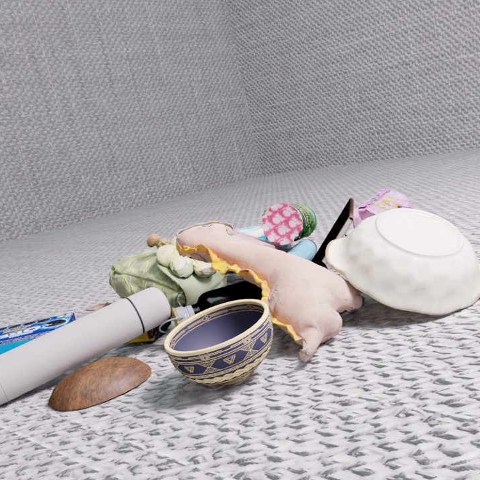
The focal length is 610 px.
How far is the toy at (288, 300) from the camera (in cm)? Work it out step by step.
Edges: (205, 222), (333, 337)
True size across the view ~ 21.1 cm
Apparent size = sqrt((333 - 205)**2 + (337 - 222)**2) = 172 px
Depth = focal length * true size / apparent size = 610 * 21.1 / 172 = 74.8 cm
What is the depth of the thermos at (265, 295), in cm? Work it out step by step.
Edges: (180, 246), (300, 341)
True size across the view ~ 20.3 cm
Apparent size = sqrt((300 - 180)**2 + (341 - 246)**2) = 153 px
Depth = focal length * true size / apparent size = 610 * 20.3 / 153 = 80.9 cm
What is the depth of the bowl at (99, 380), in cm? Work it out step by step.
Edges: (48, 404), (146, 363)
True size across the view ~ 12.1 cm
Apparent size = sqrt((146 - 48)**2 + (404 - 363)**2) = 106 px
Depth = focal length * true size / apparent size = 610 * 12.1 / 106 = 69.6 cm
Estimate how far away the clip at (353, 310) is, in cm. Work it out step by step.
Edges: (340, 315), (364, 296)
True size across the view ~ 4.0 cm
Apparent size = sqrt((364 - 340)**2 + (315 - 296)**2) = 31 px
Depth = focal length * true size / apparent size = 610 * 4.0 / 31 = 78.7 cm
